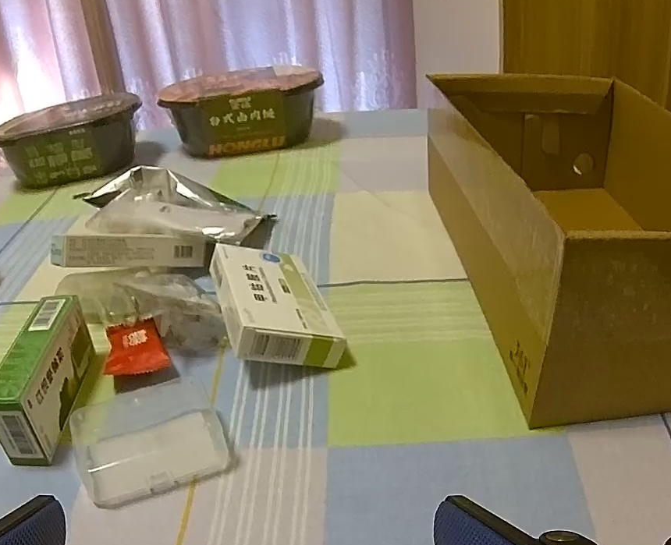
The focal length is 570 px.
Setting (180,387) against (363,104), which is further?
(363,104)

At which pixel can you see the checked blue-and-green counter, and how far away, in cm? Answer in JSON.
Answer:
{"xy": [402, 484], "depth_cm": 30.3}

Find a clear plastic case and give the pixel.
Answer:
(152, 448)

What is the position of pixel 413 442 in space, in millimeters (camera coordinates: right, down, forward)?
(47, 97, 328)

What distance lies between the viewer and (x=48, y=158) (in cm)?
67.4

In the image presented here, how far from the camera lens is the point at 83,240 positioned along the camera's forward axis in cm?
41.8

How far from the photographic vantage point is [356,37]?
62.28 inches

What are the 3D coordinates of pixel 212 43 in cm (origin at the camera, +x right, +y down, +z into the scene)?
(-33.2, -67.8, 159.1)

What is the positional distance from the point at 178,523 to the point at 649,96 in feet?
3.055

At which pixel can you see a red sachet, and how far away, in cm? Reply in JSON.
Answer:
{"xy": [133, 349], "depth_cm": 38.8}

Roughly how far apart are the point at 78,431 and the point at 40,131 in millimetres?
465

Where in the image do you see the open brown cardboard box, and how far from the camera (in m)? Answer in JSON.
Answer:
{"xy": [651, 311], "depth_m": 0.288}

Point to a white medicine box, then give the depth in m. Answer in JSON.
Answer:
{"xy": [275, 307], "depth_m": 0.384}

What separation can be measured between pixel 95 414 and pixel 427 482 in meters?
0.217

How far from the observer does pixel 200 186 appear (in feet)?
1.737

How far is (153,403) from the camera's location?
0.363 metres

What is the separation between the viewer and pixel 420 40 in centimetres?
144.7

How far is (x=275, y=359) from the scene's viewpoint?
0.368m

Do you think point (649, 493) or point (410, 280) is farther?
point (410, 280)

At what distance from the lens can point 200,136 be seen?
2.309 ft

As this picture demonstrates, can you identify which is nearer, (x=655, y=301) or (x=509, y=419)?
(x=655, y=301)

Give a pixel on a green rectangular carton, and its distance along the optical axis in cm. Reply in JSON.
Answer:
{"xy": [38, 379], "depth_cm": 31.6}

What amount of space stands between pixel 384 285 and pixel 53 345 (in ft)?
0.839
